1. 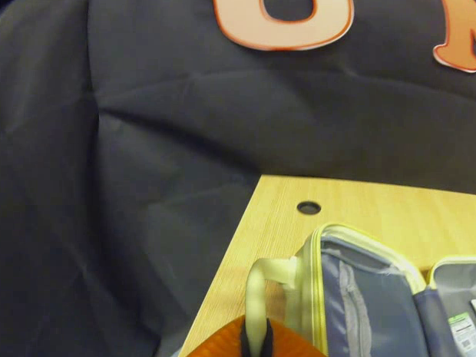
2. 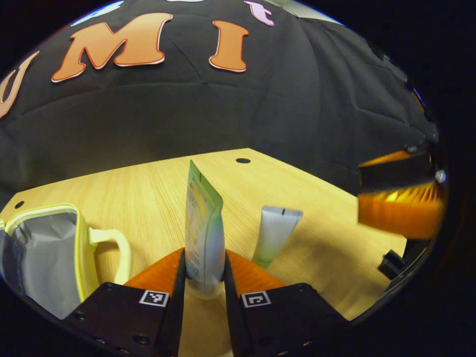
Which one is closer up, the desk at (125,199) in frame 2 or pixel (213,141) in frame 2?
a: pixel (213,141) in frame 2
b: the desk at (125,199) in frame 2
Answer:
b: the desk at (125,199) in frame 2
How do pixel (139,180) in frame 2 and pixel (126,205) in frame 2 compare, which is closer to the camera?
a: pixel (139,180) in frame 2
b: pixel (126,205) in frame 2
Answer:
b: pixel (126,205) in frame 2
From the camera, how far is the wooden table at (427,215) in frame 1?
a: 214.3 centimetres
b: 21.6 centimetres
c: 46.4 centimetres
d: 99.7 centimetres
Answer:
c: 46.4 centimetres
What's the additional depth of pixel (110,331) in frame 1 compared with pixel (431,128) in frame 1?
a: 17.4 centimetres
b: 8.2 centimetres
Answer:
b: 8.2 centimetres
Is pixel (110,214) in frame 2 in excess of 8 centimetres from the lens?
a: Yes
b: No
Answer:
a: Yes
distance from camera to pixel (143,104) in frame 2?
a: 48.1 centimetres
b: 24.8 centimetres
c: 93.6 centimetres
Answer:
b: 24.8 centimetres
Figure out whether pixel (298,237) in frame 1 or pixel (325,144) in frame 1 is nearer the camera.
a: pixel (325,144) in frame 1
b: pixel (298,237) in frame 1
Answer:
b: pixel (298,237) in frame 1
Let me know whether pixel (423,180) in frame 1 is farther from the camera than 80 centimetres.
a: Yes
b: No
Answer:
b: No
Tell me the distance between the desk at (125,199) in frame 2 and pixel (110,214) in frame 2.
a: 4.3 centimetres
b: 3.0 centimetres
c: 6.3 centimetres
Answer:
a: 4.3 centimetres
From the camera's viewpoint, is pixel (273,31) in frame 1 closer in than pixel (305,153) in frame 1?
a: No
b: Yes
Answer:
b: Yes
